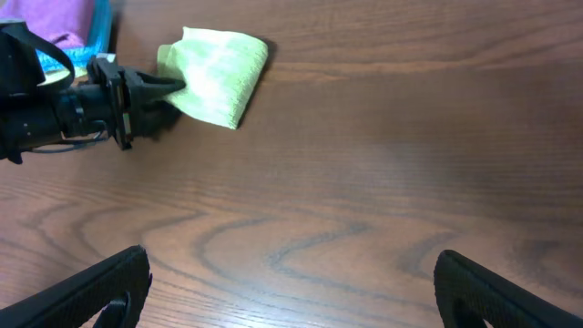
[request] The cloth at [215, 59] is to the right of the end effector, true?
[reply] No.
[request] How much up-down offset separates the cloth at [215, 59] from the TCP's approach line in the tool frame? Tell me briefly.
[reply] Around 34 mm up, I think.
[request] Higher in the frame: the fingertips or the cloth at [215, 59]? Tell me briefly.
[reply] The cloth at [215, 59] is higher in the frame.
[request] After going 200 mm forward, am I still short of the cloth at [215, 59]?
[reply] Yes.
